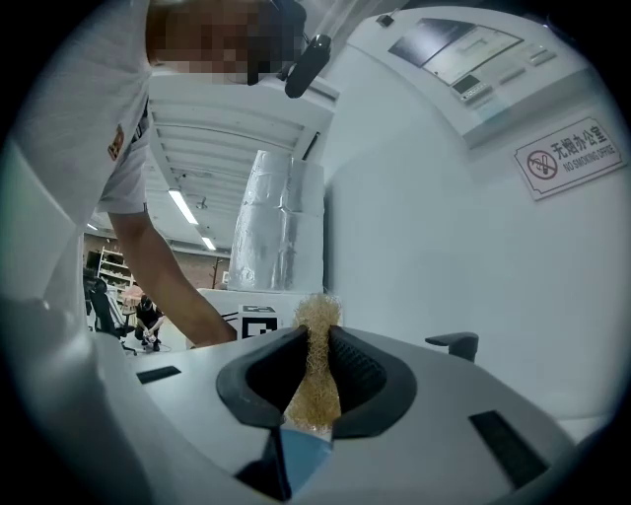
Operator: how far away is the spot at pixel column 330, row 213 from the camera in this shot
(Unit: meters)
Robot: 0.746 m
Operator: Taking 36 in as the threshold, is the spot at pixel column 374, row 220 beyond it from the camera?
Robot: nope
